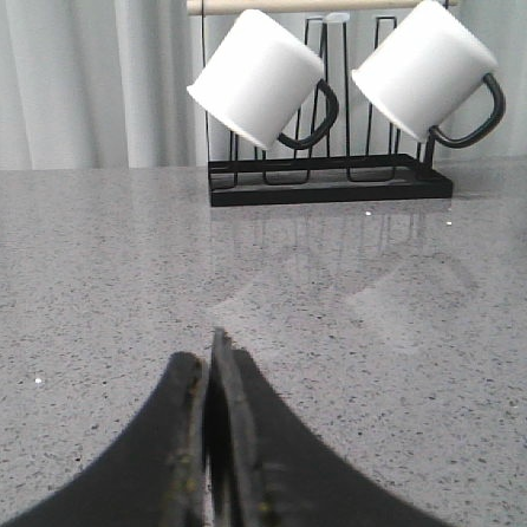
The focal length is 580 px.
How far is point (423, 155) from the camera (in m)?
0.62
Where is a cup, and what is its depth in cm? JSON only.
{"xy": [259, 76], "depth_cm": 47.7}
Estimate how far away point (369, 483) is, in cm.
6.7
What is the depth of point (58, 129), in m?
0.69
